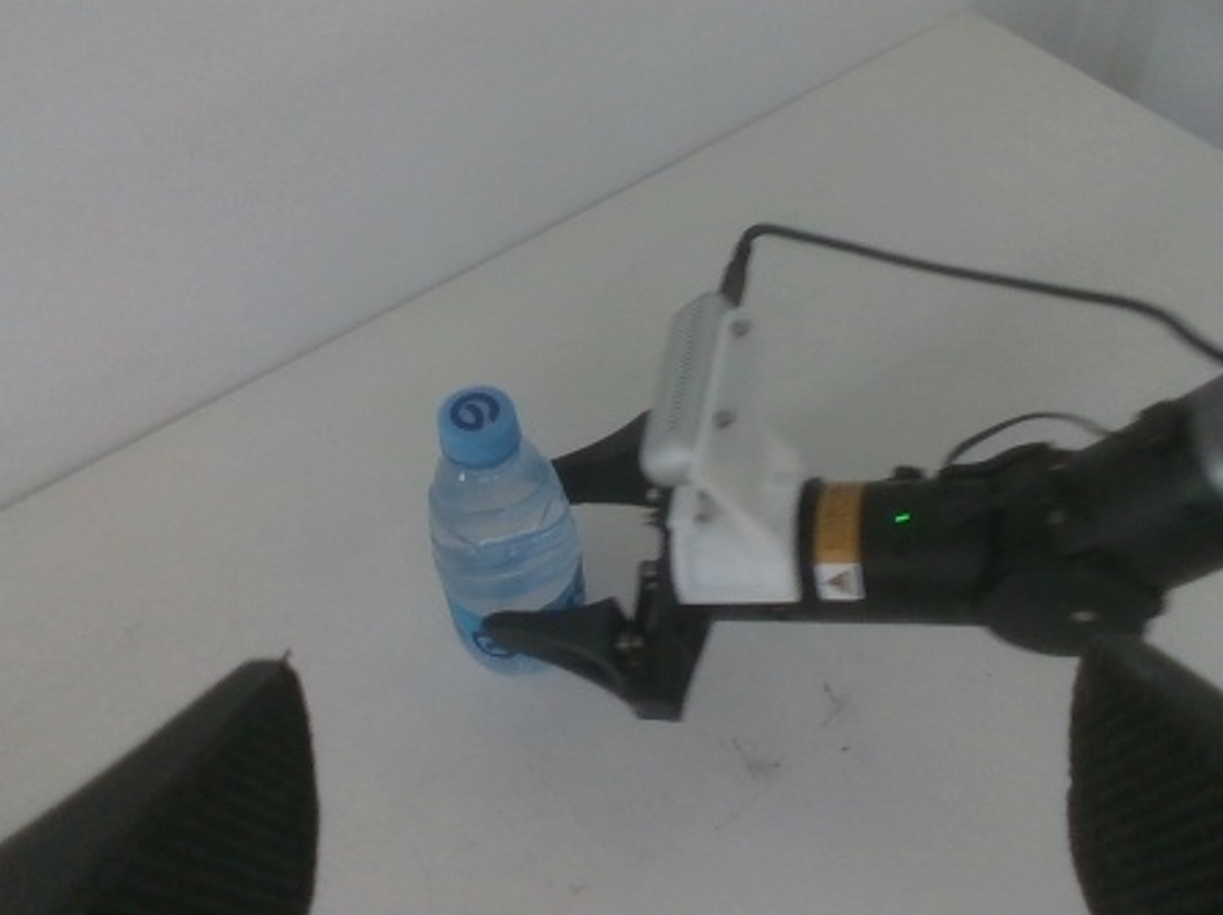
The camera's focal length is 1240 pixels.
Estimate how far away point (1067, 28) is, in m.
1.029
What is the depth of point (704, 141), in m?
0.854
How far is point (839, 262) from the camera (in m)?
0.773
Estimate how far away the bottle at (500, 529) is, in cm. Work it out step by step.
True size ≈ 6.1 cm
Endpoints: (433, 543), (573, 515)
Size in pixels = sqrt((573 - 433)^2 + (543 - 515)^2) = 143 px
Distance from the camera = focal length * true size / size in pixels = 1240 * 6.1 / 143 = 52.9 cm
